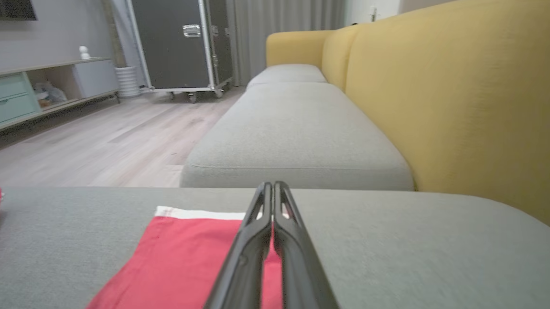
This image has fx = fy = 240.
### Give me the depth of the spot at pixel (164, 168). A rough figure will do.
124 cm.

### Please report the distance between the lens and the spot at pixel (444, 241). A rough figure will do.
28 cm.

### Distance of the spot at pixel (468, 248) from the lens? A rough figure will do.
27 cm.

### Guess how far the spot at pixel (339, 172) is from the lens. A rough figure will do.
52 cm.

